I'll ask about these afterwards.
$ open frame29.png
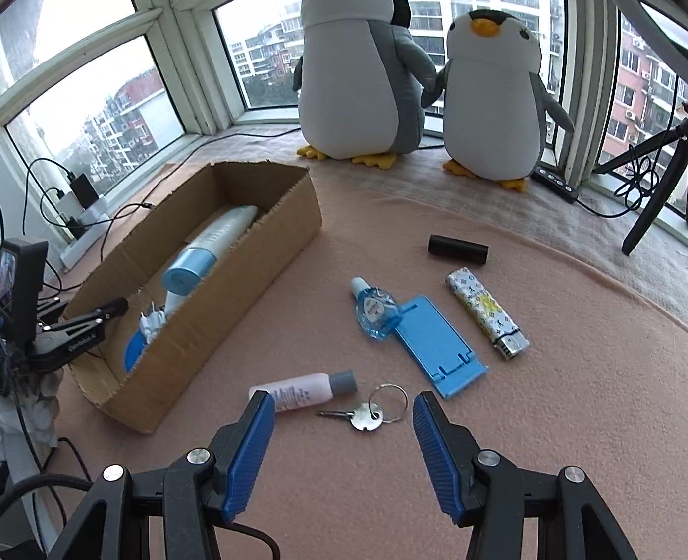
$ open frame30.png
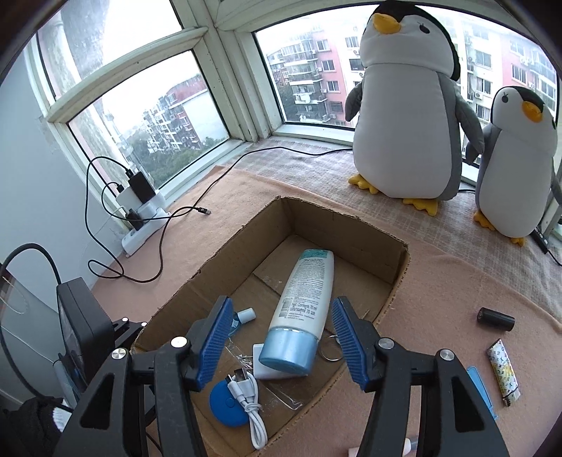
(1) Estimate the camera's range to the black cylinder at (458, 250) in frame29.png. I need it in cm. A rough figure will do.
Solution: 25 cm.
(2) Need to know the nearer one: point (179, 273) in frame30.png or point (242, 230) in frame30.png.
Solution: Point (242, 230) in frame30.png is nearer.
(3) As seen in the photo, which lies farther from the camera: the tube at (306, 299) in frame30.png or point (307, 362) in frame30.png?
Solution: My answer is the tube at (306, 299) in frame30.png.
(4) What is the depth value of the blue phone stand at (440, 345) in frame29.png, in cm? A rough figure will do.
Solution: It's roughly 20 cm from the lens.
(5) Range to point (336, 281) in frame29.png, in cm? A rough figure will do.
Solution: It's 26 cm away.
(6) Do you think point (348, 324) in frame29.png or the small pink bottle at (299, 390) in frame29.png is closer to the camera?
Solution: Should be the small pink bottle at (299, 390) in frame29.png.
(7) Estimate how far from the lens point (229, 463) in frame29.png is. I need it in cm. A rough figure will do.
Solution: Roughly 7 cm.
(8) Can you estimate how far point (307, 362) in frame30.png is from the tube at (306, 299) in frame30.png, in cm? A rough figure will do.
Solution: Looks like 6 cm.
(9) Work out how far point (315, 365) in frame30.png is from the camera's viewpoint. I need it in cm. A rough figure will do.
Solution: 18 cm from the camera.
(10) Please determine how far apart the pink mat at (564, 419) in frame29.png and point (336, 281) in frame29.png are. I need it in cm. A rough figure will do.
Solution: Around 21 cm, point to point.
